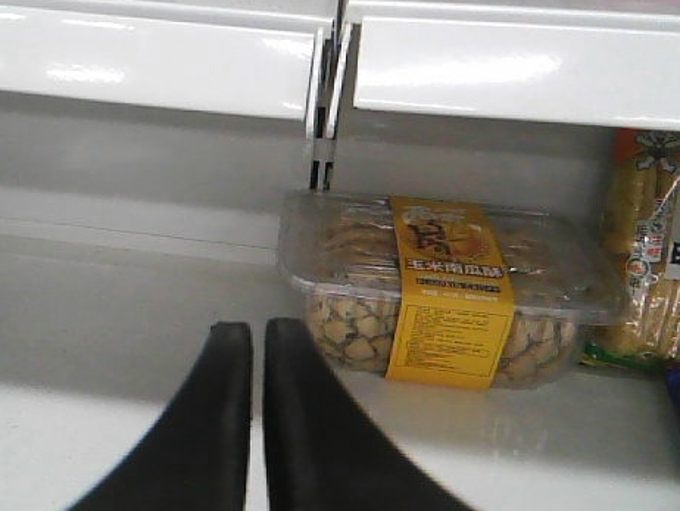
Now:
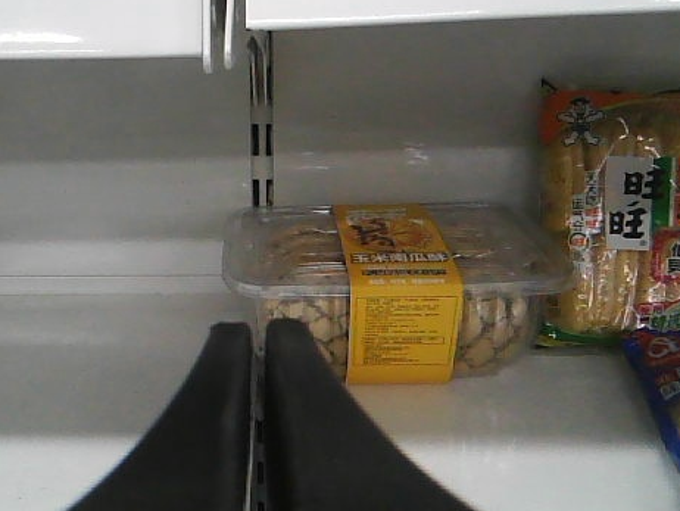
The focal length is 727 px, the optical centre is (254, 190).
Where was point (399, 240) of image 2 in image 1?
[455, 248]
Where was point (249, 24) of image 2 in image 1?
[357, 102]
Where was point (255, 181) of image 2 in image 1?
[315, 163]
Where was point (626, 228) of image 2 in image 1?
out of view
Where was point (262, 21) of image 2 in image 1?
[371, 99]
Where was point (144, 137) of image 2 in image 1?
hidden
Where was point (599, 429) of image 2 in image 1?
[630, 458]
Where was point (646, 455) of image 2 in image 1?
[674, 490]
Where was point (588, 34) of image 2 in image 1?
out of view
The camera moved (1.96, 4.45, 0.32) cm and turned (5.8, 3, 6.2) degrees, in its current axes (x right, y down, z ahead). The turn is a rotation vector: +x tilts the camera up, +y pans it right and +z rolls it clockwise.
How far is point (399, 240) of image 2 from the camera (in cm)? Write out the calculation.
In image 1: (455, 248)
Lens distortion: small
Corrected for the turn = (455, 248) rotated by (-5.8, -3, -6.2) degrees = (426, 301)
Disparity in y = 301 − 240 = 61 px
Pixels from centre = 301 − 190 = 111 px
Depth = (focal length × move down − pixels from centre × move ahead) ÷ disparity = (727 × 4.45 − 111 × 0.32) ÷ 61 = (3235.15 − 35.52) ÷ 61 = 3199.63 ÷ 61 = 52.5 cm
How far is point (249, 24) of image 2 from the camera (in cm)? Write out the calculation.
In image 1: (357, 102)
Lens distortion: small
Corrected for the turn = (357, 102) rotated by (-5.8, -3, -6.2) degrees = (312, 168)
Disparity in y = 168 − 24 = 144 px
Pixels from centre = 168 − 190 = -22 px
Depth = (focal length × move down − pixels from centre × move ahead) ÷ disparity = (727 × 4.45 − (-22) × 0.32) ÷ 144 = (3235.15 − (-7.04)) ÷ 144 = 3242.19 ÷ 144 = 22.5 cm
